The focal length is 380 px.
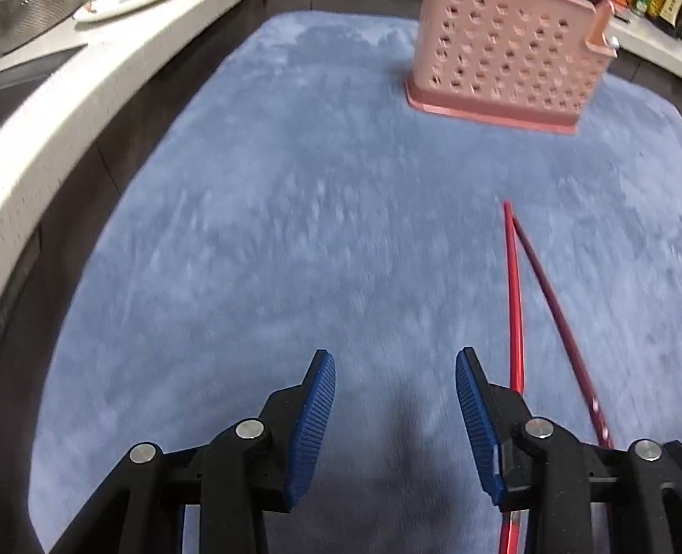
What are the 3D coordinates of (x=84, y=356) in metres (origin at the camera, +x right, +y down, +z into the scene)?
(-0.168, 0.052, 0.197)

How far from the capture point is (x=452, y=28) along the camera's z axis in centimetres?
24.5

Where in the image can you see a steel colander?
(37, 8)

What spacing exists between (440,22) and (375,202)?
160mm

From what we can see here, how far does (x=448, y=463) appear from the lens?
0.559ft

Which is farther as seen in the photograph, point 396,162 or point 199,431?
point 396,162

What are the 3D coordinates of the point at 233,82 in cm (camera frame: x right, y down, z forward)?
(-11.8, -19.8, 34.0)

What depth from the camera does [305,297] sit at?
0.720ft

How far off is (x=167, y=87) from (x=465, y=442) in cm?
45.7

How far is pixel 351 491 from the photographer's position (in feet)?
0.539

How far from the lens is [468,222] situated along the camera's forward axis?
9.79 inches

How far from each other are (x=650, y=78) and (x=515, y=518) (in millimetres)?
910

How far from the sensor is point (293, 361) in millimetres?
199

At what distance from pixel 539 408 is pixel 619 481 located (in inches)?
5.47

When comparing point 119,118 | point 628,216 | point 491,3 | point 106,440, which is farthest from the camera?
point 119,118

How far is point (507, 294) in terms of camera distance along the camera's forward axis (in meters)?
0.219

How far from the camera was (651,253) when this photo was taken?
237 millimetres

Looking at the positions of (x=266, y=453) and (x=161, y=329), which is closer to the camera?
(x=266, y=453)
